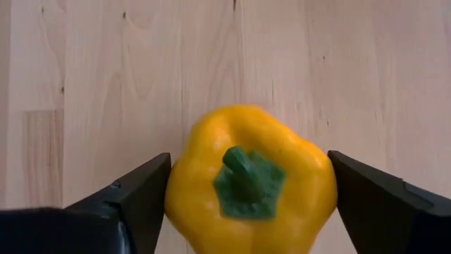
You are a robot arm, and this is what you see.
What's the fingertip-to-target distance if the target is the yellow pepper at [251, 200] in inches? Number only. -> 1.2
